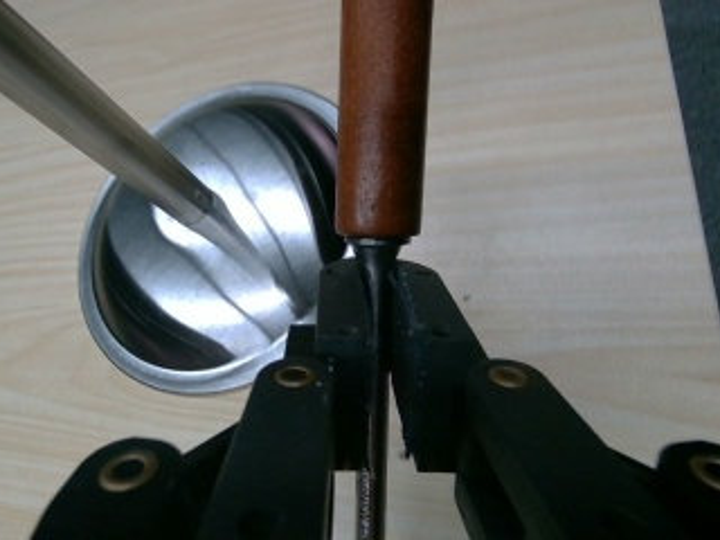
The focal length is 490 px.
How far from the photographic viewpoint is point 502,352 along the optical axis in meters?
0.166

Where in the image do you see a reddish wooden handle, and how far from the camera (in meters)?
(385,111), 0.084 meters

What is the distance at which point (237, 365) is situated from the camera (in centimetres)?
18.7

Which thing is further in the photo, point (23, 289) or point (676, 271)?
point (23, 289)

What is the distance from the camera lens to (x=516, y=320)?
0.551 ft

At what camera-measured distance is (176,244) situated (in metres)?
0.211

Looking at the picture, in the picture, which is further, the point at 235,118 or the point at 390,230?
the point at 235,118

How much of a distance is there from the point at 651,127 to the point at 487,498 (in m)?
0.160

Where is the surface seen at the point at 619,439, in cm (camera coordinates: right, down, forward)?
(7.7, 5.0, 14.9)

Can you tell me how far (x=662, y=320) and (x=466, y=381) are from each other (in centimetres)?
11.3

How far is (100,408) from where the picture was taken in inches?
7.91

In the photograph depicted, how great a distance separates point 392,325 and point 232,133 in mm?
163

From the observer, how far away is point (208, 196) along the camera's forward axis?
194 mm

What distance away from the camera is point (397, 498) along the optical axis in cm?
15.9

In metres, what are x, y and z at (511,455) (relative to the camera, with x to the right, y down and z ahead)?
(0.018, 0.022, 0.058)

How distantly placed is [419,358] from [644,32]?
0.604 ft

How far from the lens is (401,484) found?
16.0cm

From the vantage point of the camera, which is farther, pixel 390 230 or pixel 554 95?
pixel 554 95
